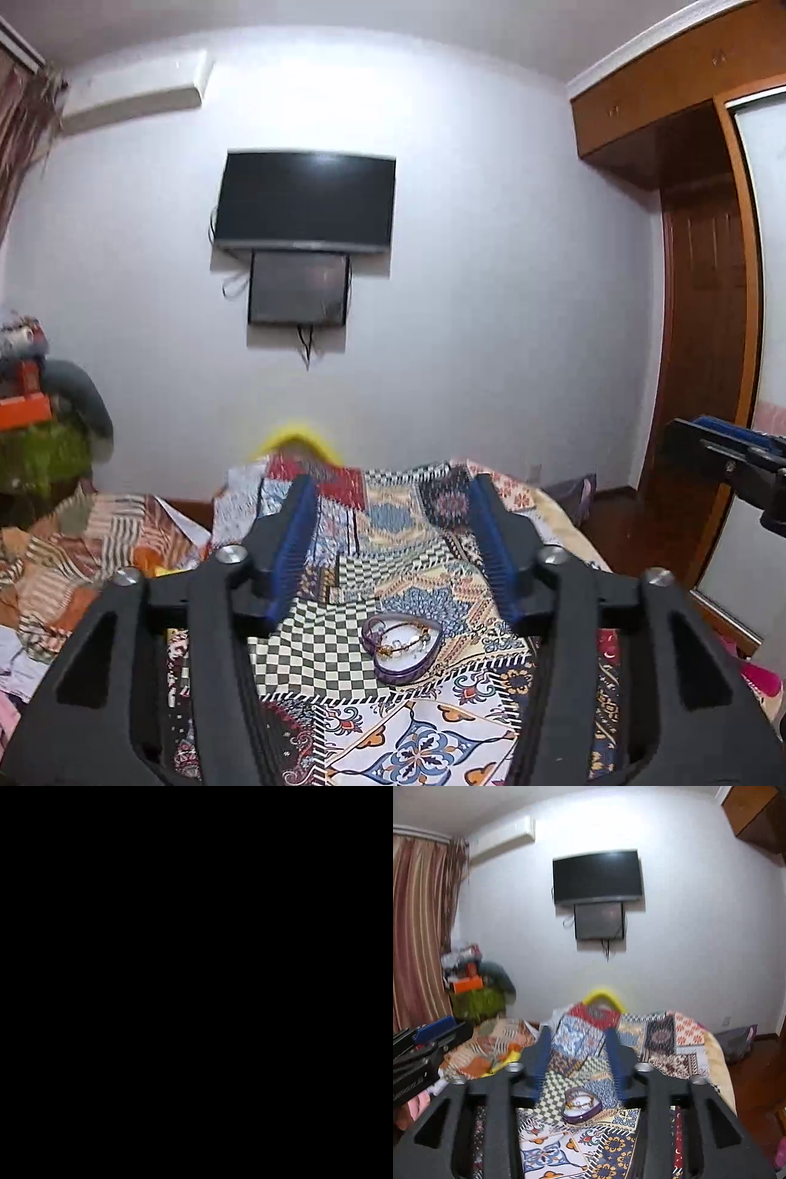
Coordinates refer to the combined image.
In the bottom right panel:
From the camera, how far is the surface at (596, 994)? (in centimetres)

158.9 centimetres

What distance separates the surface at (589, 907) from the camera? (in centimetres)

139.8 centimetres

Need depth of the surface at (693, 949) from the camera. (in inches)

53.0 inches

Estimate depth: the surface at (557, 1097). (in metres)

0.436 metres

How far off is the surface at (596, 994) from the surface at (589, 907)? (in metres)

0.726 metres

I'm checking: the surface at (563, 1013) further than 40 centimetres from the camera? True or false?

True

